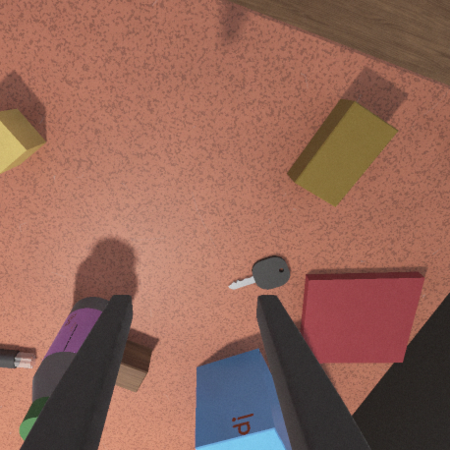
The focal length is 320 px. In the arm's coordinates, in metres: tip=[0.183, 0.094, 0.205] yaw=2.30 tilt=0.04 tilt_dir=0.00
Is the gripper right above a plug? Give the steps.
Plug: at (6, 359)
Going straight down, the gripper lands at: (198, 202)
Offset right in the picture ≈ -0.172 m
Offset up in the picture ≈ -0.148 m
Picture right, in the arm's axes = (cos(yaw), sin(yaw)) = (cos(2.30), sin(2.30)) = (-0.666, 0.746)
Picture up, in the arm's axes = (-sin(yaw), cos(yaw)) = (-0.746, -0.666)
Move = offset right * picture right + offset up * picture up = -0.172 * (-0.666, 0.746) + (-0.148) * (-0.746, -0.666) = (0.225, -0.030) m
Target = tip + move = (0.183, 0.094) + (0.225, -0.030) = (0.408, 0.064) m
Length of the move = sqrt(0.225^2 + (-0.030)^2) = 0.227 m
Lined up (within 0.02 m)? 0.227 >= 0.02, so no
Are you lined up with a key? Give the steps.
Key: at (265, 274)
Going straight down, the gripper lands at: (198, 202)
Offset right in the picture ≈ 0.053 m
Offset up in the picture ≈ -0.059 m
Picture right, in the arm's axes = (cos(yaw), sin(yaw)) = (cos(2.30), sin(2.30)) = (-0.666, 0.746)
Picture up, in the arm's axes = (-sin(yaw), cos(yaw)) = (-0.746, -0.666)
Move = offset right * picture right + offset up * picture up = 0.053 * (-0.666, 0.746) + (-0.059) * (-0.746, -0.666) = (0.009, 0.079) m
Target = tip + move = (0.183, 0.094) + (0.009, 0.079) = (0.192, 0.173) m
Length of the move = sqrt(0.009^2 + 0.079^2) = 0.080 m
Lined up (within 0.02 m)? 0.080 >= 0.02, so no
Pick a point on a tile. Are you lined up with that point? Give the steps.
Tile: at (360, 315)
Going straight down, the gripper lands at: (198, 202)
Offset right in the picture ≈ 0.131 m
Offset up in the picture ≈ -0.094 m
Picture right, in the arm's axes = (cos(yaw), sin(yaw)) = (cos(2.30), sin(2.30)) = (-0.666, 0.746)
Picture up, in the arm's axes = (-sin(yaw), cos(yaw)) = (-0.746, -0.666)
Move = offset right * picture right + offset up * picture up = 0.131 * (-0.666, 0.746) + (-0.094) * (-0.746, -0.666) = (-0.017, 0.160) m
Target = tip + move = (0.183, 0.094) + (-0.017, 0.160) = (0.166, 0.254) m
Length of the move = sqrt((-0.017)^2 + 0.160^2) = 0.161 m
Lined up (within 0.02 m)? 0.161 >= 0.02, so no
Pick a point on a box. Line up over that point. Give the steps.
Box: at (243, 425)
Going straight down, the gripper lands at: (198, 202)
Offset right in the picture ≈ 0.034 m
Offset up in the picture ≈ -0.147 m
Picture right, in the arm's axes = (cos(yaw), sin(yaw)) = (cos(2.30), sin(2.30)) = (-0.666, 0.746)
Picture up, in the arm's axes = (-sin(yaw), cos(yaw)) = (-0.746, -0.666)
Move = offset right * picture right + offset up * picture up = 0.034 * (-0.666, 0.746) + (-0.147) * (-0.746, -0.666) = (0.087, 0.123) m
Target = tip + move = (0.183, 0.094) + (0.087, 0.123) = (0.270, 0.217) m
Length of the move = sqrt(0.087^2 + 0.123^2) = 0.151 m
Lined up to begin with (within 0.02 m)? 0.151 >= 0.02, so no
